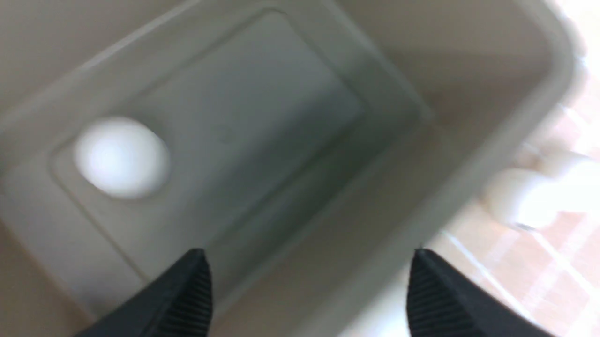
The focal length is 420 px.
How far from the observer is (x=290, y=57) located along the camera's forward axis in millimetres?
277

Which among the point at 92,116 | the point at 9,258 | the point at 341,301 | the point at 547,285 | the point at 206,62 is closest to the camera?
the point at 341,301

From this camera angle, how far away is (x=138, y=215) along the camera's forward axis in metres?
0.233

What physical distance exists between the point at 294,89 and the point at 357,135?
0.165 feet

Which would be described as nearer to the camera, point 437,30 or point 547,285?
point 437,30

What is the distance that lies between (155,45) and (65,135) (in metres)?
0.074

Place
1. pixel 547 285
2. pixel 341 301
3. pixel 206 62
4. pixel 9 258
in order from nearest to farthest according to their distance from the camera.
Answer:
pixel 341 301 → pixel 9 258 → pixel 206 62 → pixel 547 285

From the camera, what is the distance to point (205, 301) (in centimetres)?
10.9

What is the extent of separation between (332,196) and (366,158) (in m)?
0.036

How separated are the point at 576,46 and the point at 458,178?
9.7 centimetres

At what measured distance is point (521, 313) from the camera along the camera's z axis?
0.278 meters

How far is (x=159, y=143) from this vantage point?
0.242 meters

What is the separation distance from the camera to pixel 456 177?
18.6 centimetres

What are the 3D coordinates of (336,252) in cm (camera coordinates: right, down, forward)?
(1.7, 3.7, 20.3)

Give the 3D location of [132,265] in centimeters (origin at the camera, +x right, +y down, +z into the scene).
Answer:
(-9.0, 4.9, 22.7)

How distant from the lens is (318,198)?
0.855 feet

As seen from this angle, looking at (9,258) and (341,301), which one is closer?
(341,301)

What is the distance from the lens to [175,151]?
0.246 meters

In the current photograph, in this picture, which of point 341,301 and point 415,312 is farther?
point 341,301

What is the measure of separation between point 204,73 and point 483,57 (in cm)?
16.2

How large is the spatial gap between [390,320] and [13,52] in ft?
0.804

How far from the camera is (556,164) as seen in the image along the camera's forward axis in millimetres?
270

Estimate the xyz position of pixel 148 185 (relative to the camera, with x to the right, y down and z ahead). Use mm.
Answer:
(-84, 6, 233)
